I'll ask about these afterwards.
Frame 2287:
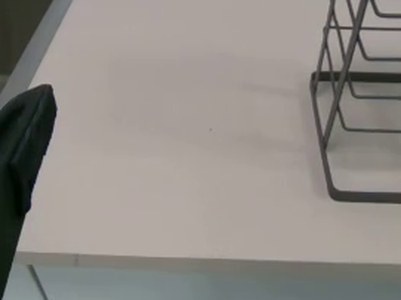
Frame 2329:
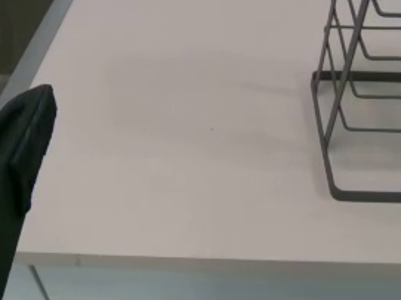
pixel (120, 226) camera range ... 35 centimetres
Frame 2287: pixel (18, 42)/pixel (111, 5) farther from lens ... pixel (18, 42)
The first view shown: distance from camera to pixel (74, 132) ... 42 centimetres
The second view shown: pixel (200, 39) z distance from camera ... 52 centimetres
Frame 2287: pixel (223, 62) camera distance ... 49 centimetres
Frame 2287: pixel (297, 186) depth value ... 37 centimetres
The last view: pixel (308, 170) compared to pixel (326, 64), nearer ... pixel (308, 170)
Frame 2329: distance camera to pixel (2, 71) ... 72 centimetres
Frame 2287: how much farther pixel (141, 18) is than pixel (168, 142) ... 15 centimetres
